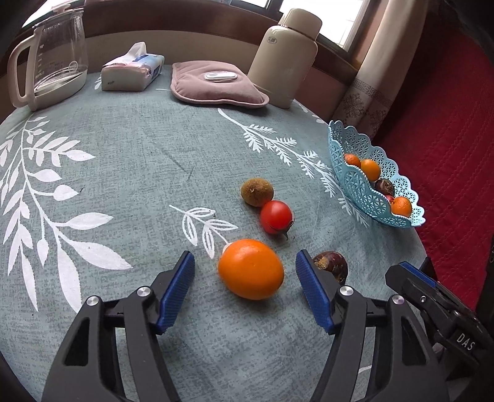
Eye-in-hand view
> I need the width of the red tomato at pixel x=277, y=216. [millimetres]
27
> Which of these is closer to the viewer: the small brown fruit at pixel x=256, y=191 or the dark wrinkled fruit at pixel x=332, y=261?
dark wrinkled fruit
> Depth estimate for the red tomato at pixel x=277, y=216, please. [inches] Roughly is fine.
6
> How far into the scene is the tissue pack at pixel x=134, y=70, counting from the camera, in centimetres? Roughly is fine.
22
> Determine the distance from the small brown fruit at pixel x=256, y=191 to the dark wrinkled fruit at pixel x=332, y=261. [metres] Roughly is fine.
0.08
